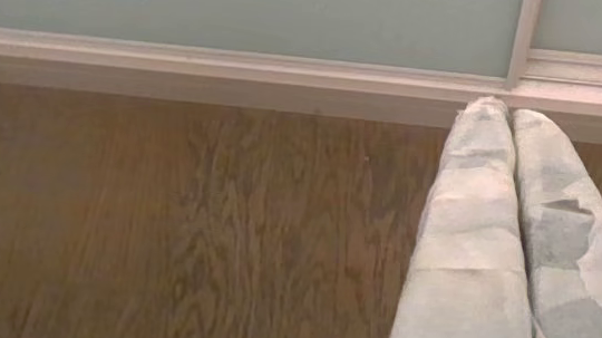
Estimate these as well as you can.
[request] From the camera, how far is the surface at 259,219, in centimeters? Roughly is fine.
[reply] Approximately 79 cm.
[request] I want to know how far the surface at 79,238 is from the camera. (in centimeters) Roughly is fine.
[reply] Approximately 81 cm.
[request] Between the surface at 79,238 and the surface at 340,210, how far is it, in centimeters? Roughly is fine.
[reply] Approximately 27 cm.
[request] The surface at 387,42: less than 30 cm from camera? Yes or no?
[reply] No.
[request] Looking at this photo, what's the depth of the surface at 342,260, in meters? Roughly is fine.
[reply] Approximately 0.76 m.
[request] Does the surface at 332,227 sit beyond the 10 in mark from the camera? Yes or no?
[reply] Yes.
